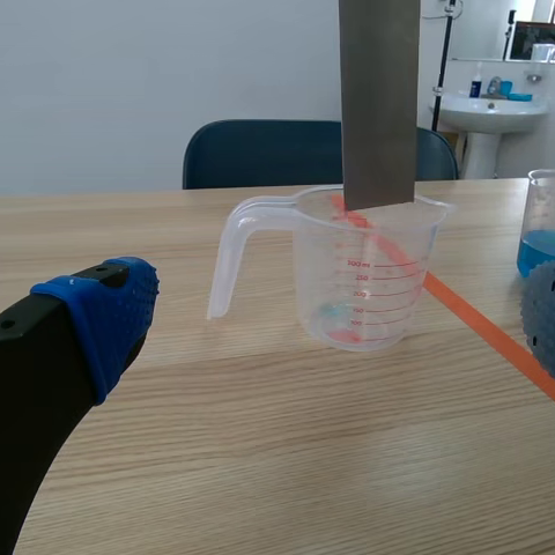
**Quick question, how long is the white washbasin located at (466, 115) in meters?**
0.5 meters.

